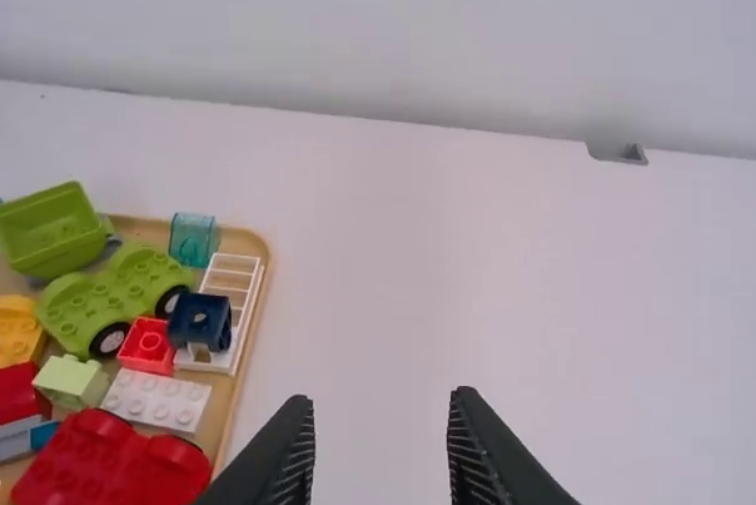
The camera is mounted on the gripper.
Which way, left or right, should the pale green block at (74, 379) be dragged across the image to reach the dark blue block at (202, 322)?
right
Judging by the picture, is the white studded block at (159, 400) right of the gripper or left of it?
left
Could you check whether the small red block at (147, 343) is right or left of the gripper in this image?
left
